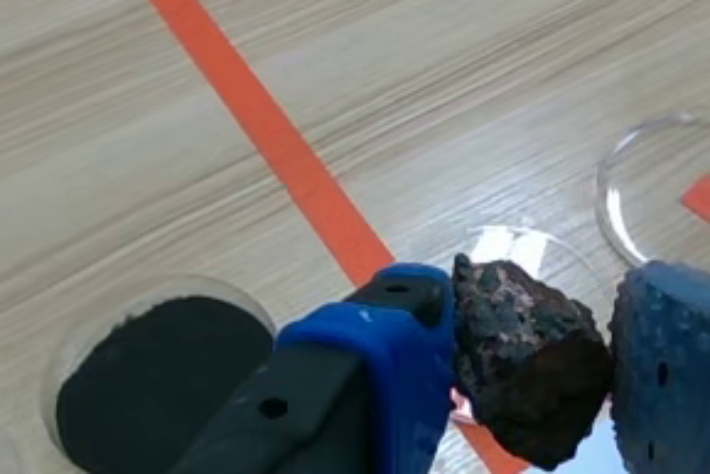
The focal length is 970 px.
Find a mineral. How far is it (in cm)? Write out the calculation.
Location: (526, 347)
Endpoints: (458, 327), (598, 408)
Size in pixels = sqrt((598 - 458)^2 + (408 - 327)^2) = 162 px
Real size ≈ 2.4 cm
Distance = focal length * real size / size in pixels = 970 * 2.4 / 162 = 14.4 cm
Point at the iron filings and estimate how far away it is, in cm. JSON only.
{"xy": [158, 391], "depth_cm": 35.9}
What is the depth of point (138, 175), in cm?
42.0
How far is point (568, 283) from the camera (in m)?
0.384
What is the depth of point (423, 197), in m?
0.410
